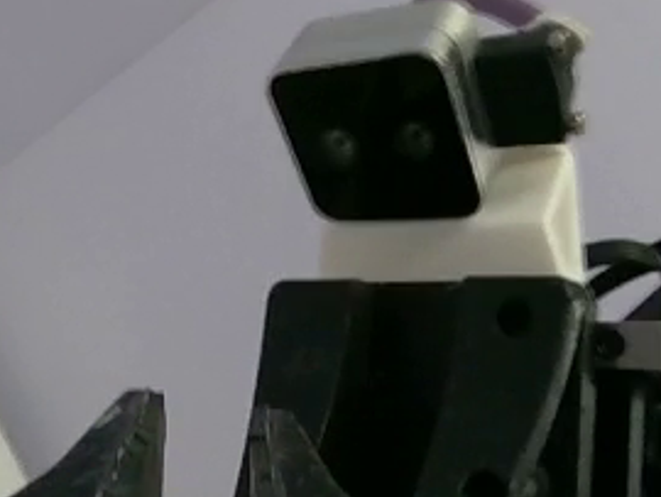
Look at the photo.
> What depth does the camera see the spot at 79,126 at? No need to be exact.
99 cm.
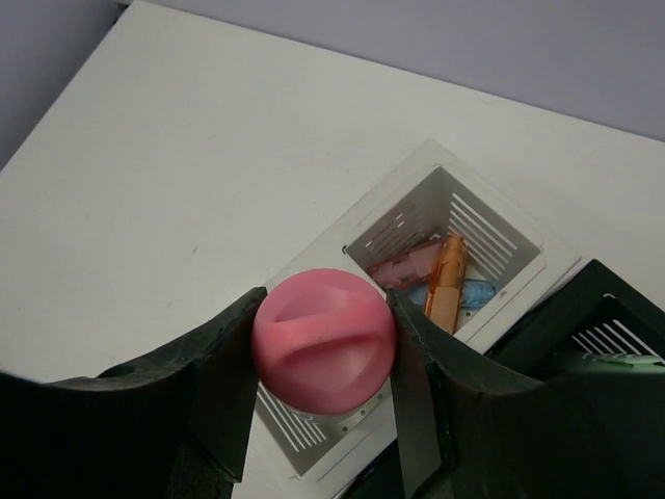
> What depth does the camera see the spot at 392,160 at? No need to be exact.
39 cm.
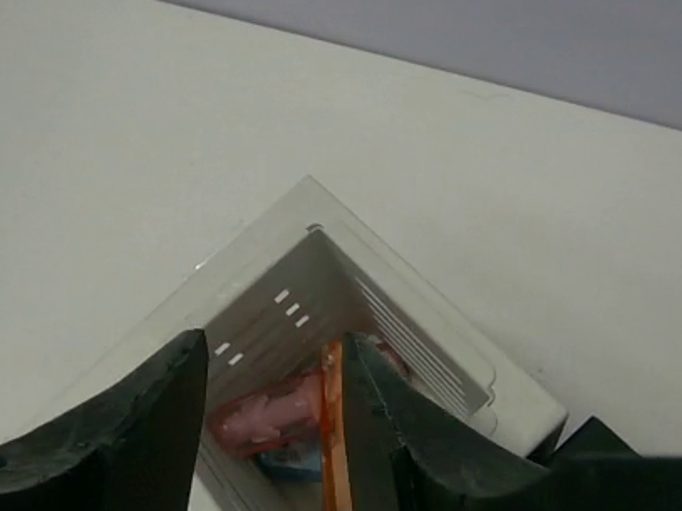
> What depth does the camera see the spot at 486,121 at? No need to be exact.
36 cm.
